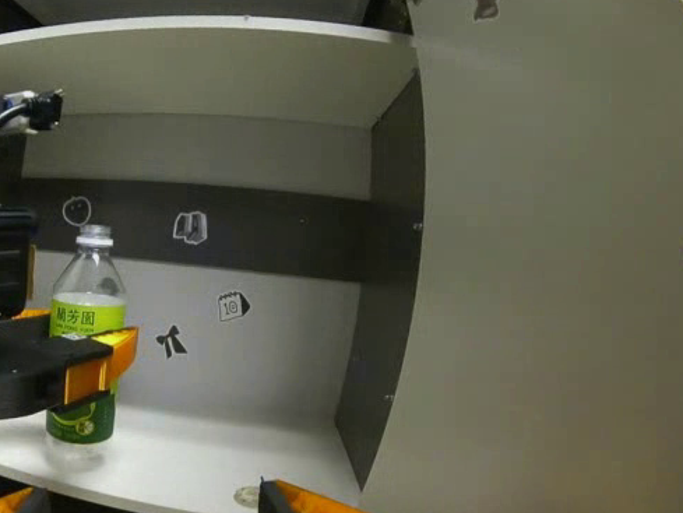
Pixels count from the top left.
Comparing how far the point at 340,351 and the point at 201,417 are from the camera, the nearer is the point at 201,417.
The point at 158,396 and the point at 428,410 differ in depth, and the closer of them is the point at 428,410.
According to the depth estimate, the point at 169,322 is 20.6 inches from the camera.
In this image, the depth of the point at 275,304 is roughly 21.7 inches.
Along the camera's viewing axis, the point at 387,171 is 19.8 inches out.
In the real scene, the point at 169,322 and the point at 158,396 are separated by 4.5 inches, point to point.
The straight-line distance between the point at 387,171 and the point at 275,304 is 8.9 inches.
